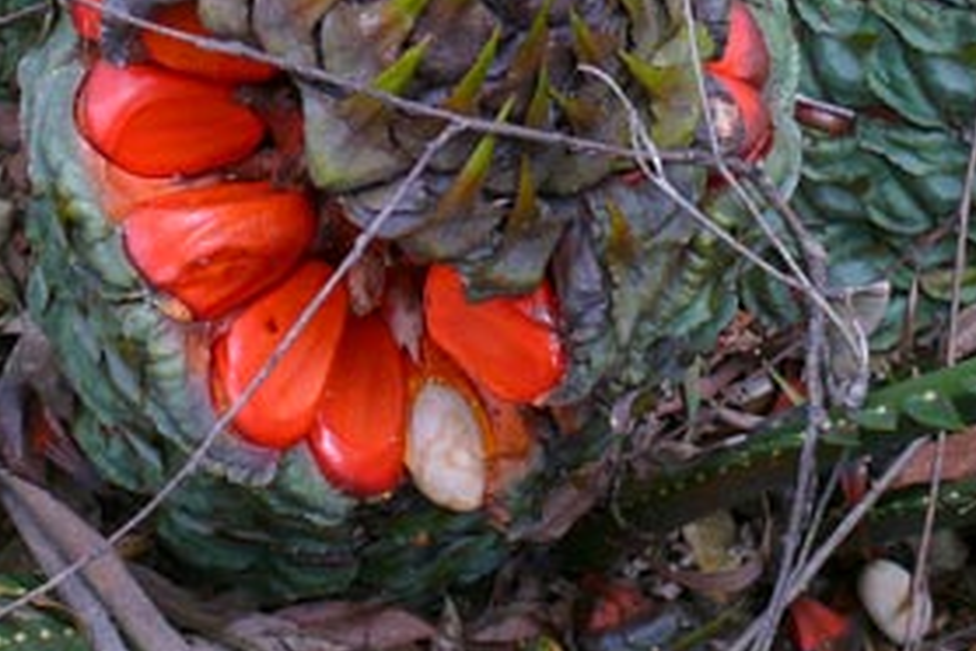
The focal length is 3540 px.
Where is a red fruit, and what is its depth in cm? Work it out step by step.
Pixel: (218, 243)
Edge pixels: (131, 257), (313, 225)
Apparent size = sqrt((313 - 131)**2 + (257 - 225)**2) = 185 px
Real size ~ 4.0 cm
Distance from the camera = focal length * real size / apparent size = 3540 * 4.0 / 185 = 76.5 cm
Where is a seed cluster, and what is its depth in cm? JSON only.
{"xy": [288, 211], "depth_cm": 77.9}
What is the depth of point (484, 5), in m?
0.743
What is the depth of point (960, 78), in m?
0.898
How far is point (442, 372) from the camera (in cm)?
79.5
